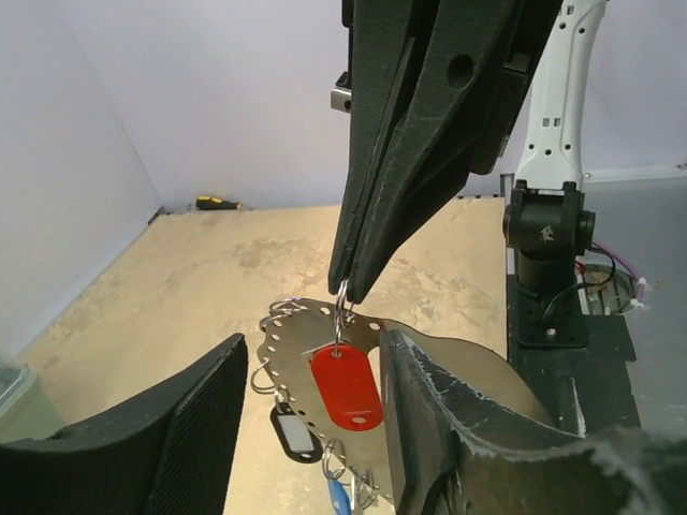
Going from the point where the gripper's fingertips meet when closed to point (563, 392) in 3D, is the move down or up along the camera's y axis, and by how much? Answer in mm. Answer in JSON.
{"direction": "down", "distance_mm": 109}

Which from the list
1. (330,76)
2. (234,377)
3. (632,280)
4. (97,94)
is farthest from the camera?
(97,94)

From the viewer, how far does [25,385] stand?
477 mm

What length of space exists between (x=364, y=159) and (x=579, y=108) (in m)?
0.400

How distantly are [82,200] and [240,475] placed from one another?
2.067 feet

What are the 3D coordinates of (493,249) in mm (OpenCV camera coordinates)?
(215, -12, 666)

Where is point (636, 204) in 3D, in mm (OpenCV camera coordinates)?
(426, -77, 670)

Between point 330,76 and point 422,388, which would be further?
point 330,76

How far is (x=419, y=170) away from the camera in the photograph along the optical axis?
6.01 inches

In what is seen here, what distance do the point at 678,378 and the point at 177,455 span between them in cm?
51.2

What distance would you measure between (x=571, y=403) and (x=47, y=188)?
844 mm

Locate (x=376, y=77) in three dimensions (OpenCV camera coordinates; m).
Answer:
(0.010, -0.056, 0.145)

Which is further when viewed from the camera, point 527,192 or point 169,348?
point 169,348

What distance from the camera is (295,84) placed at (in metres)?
0.799

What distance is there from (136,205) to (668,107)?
3.186 feet

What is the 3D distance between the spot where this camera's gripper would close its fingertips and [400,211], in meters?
0.049

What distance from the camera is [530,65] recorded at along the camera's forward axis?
16.2cm

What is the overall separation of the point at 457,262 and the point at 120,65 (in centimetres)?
71.5

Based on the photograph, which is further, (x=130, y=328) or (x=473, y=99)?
(x=130, y=328)

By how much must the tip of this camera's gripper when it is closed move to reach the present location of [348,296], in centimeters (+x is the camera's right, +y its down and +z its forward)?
(0.9, -1.1, 1.3)

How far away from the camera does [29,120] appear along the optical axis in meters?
0.756

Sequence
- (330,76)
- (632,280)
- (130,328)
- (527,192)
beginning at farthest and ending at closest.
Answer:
(330,76) → (130,328) → (632,280) → (527,192)

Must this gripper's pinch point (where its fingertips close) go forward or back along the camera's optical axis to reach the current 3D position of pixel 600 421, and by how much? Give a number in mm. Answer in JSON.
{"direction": "forward", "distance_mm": 277}

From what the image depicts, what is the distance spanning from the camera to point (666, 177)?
0.705 meters

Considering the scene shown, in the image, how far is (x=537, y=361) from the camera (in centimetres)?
49.6

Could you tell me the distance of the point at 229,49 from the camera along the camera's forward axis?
0.791m

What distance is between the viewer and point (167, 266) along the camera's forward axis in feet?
2.701
